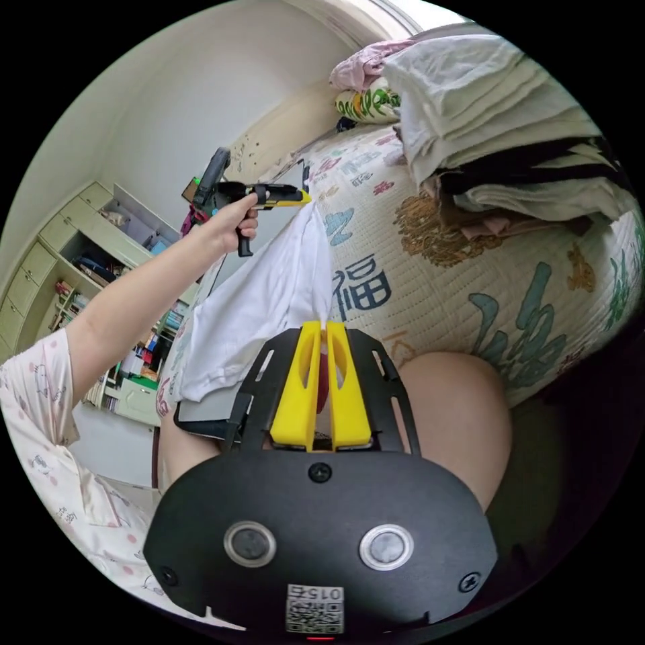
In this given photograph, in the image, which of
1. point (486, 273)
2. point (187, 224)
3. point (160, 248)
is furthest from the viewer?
point (160, 248)

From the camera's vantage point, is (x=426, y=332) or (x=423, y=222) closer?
(x=426, y=332)

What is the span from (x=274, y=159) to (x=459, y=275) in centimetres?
258.1

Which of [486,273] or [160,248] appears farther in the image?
[160,248]

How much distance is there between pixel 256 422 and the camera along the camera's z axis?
0.203ft

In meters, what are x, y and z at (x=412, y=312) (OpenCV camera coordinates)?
(0.109, -0.017, 0.214)

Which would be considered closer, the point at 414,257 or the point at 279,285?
the point at 414,257

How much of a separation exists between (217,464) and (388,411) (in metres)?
0.06

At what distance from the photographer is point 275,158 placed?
5.575 feet

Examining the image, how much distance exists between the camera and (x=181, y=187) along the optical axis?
1843 millimetres

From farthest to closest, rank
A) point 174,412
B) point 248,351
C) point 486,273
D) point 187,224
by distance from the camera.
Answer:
1. point 187,224
2. point 174,412
3. point 248,351
4. point 486,273

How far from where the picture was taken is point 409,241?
9.87 inches

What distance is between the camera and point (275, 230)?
1.768 feet

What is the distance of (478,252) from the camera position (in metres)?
0.18

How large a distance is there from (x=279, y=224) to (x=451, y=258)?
1.715 feet

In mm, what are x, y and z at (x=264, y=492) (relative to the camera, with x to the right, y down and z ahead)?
(-16, 45, 38)

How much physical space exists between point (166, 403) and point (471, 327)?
0.98 m

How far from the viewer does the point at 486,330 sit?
16.0 cm

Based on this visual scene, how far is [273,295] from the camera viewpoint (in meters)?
0.37

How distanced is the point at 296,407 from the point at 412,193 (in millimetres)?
409

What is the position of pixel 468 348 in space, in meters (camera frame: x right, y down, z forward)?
(0.162, 0.024, 0.173)

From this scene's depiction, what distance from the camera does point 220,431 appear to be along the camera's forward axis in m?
0.29

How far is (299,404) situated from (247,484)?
36 mm
